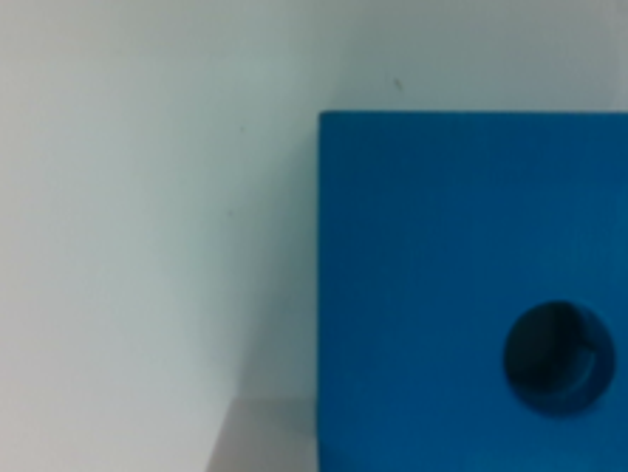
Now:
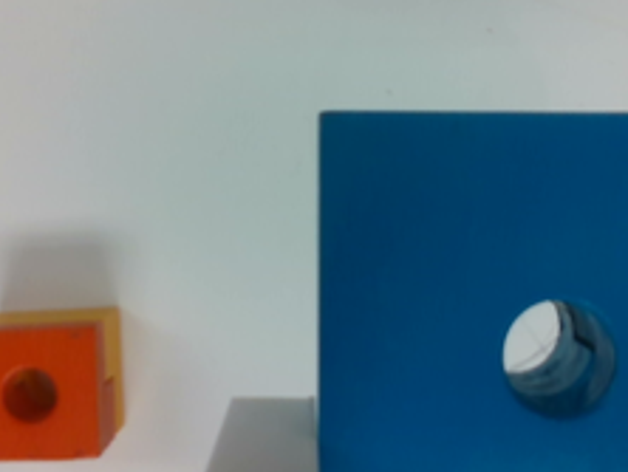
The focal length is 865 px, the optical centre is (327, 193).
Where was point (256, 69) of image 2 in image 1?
[150, 37]
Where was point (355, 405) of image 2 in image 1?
moved
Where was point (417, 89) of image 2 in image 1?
[453, 78]
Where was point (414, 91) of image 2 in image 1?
[447, 83]
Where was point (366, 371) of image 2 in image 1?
moved
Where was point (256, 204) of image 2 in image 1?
[149, 293]
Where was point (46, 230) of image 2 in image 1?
out of view
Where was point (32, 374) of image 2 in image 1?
out of view
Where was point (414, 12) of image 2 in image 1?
out of view
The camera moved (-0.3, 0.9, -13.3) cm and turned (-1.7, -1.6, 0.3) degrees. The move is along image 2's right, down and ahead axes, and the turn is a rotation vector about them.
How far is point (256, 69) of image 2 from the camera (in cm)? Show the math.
Match in image 1: (150, 37)
Lens distortion: small
With the camera's turn undone = (150, 37) rotated by (1.7, 1.6, -0.3) degrees = (173, 12)
Shift in x = 173 − 256 = -83 px
Pixels from centre = 173 − 327 = -154 px
Depth = (focal length × move right − pixels from centre × move ahead) / shift = (865 × (-0.3) − (-154) × (-13.3)) / (-83) = (-259.5 − 2048.2) / (-83) = -2307.7 / (-83) = 27.8 cm
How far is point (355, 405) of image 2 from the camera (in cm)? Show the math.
Match in image 1: it moved, so can't triangulate
Estimated depth ≈ 10.2 cm
